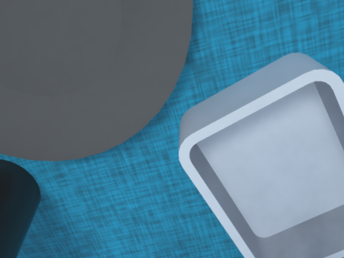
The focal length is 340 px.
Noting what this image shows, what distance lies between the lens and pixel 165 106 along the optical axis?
20.3cm

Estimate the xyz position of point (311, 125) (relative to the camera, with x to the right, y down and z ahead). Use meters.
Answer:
(0.082, -0.002, 0.201)

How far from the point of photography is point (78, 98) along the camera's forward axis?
197 mm

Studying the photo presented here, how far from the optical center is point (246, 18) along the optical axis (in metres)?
0.182

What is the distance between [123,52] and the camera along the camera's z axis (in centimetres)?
18.5

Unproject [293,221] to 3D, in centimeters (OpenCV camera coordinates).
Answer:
(8.3, 6.3, 22.8)

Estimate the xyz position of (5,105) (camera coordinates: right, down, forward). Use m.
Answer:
(-0.093, -0.013, 0.198)

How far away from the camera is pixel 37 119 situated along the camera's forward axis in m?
0.199

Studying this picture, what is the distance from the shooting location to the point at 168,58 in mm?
178

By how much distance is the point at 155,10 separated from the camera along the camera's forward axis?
172mm

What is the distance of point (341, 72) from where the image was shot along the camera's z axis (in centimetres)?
19.0

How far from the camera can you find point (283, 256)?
213 millimetres
